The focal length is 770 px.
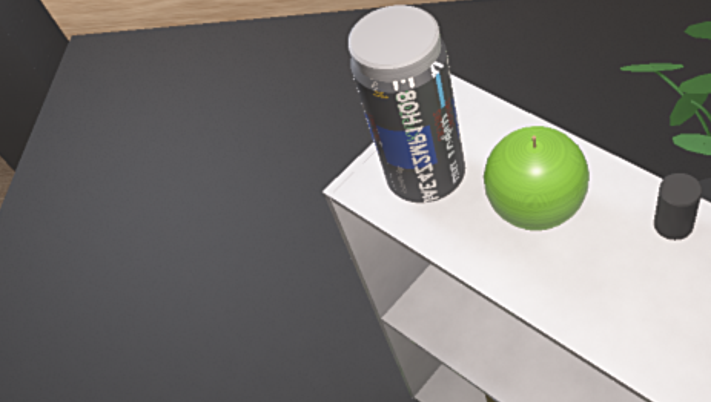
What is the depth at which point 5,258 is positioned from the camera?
1247 millimetres

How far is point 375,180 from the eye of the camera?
62.2 cm

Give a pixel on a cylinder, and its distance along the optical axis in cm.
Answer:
[677,206], 49.6 cm

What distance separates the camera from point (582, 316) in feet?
1.675

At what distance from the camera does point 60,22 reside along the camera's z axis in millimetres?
1526

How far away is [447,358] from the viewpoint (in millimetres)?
744

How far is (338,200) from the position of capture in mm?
618

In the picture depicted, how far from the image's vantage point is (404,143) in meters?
0.536

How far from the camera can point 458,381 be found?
0.949 meters
